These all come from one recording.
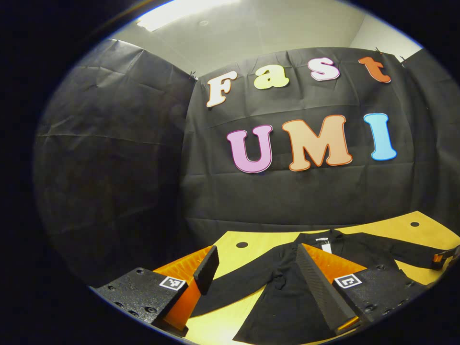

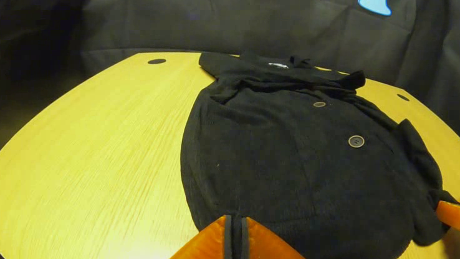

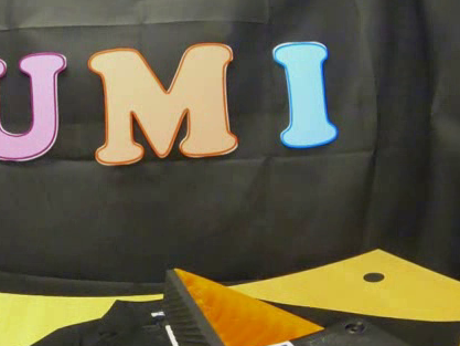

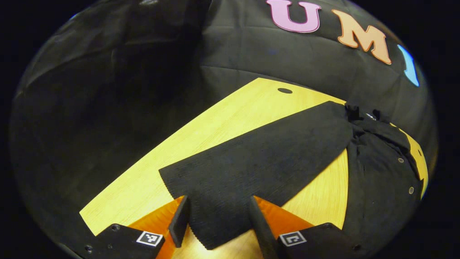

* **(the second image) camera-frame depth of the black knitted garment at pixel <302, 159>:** 19cm.
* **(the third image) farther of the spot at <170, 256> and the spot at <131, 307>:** The spot at <170, 256>.
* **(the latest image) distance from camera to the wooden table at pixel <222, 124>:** 24cm.
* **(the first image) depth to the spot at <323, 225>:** 64cm.
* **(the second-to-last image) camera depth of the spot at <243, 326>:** 11cm.
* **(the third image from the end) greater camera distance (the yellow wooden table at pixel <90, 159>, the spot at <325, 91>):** The spot at <325, 91>.
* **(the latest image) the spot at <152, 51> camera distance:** 40cm.
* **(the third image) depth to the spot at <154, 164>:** 76cm.
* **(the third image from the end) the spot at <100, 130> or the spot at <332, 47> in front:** The spot at <100, 130>.
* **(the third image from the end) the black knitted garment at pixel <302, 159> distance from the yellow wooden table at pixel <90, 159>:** 23cm.
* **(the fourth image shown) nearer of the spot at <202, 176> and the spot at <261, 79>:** The spot at <202, 176>.
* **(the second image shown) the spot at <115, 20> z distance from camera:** 64cm.
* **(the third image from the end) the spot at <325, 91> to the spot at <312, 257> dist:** 33cm.
